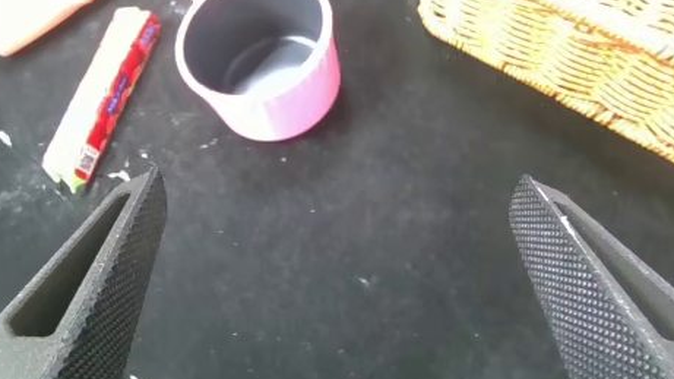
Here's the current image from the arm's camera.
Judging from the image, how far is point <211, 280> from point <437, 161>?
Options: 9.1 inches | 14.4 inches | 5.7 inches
5.7 inches
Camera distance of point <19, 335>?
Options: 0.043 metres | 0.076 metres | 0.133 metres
0.076 metres
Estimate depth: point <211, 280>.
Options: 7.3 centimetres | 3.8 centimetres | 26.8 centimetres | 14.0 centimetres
26.8 centimetres
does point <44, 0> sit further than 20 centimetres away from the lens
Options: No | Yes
Yes
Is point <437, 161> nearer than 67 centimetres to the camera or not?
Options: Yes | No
Yes
